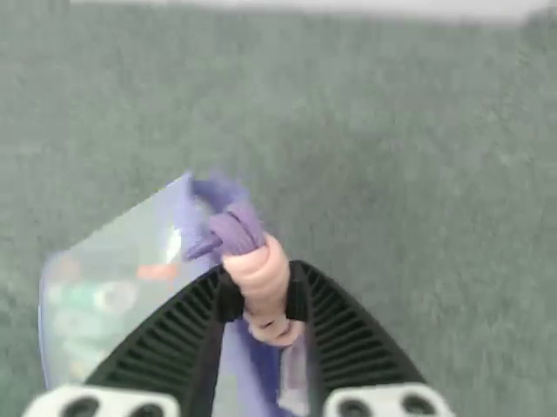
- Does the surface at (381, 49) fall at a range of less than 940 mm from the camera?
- Yep.
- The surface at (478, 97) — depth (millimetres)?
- The depth is 372 mm.
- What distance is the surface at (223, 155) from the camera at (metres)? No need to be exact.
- That's 0.35 m.
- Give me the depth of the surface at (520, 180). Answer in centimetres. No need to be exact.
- Close to 35 cm.
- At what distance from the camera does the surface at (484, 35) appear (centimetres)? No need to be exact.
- Somewhere near 39 cm.
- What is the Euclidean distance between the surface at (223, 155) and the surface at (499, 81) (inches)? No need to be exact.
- Straight line: 11 in.
